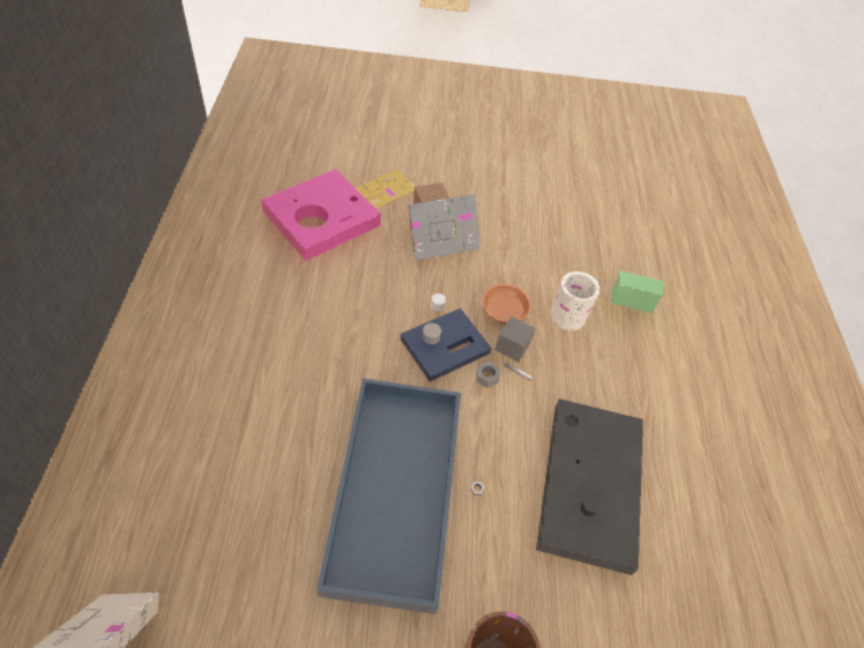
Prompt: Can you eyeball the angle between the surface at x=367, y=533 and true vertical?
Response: 90°

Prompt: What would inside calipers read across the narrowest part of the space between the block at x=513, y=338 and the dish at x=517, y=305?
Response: 0.5 cm

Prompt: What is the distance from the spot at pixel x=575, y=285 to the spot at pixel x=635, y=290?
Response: 8.1 cm

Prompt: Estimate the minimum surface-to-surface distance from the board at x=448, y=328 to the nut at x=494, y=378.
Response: 1.4 cm

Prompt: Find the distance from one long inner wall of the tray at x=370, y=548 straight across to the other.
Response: 10.4 cm

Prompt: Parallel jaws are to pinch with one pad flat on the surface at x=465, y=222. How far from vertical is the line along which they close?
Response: 53°

